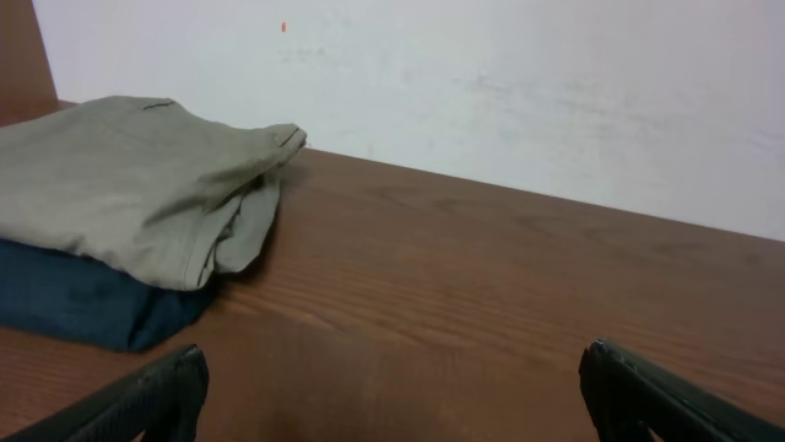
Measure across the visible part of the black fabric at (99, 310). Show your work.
Actual size ~ 5.1 cm
Edge pixels: (93, 342), (108, 266)
Size in the image = sqrt((108 - 93)**2 + (342 - 266)**2) = 77 px
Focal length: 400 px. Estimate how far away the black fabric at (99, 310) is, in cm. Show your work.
Depth = focal length * actual size / size in the image = 400 * 5.1 / 77 = 26.5 cm
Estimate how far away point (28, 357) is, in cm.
25.6
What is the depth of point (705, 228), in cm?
61.1
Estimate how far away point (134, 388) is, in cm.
6.9
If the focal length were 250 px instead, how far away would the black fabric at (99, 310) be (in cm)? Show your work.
Depth = focal length * actual size / size in the image = 250 * 5.1 / 77 = 16.6 cm
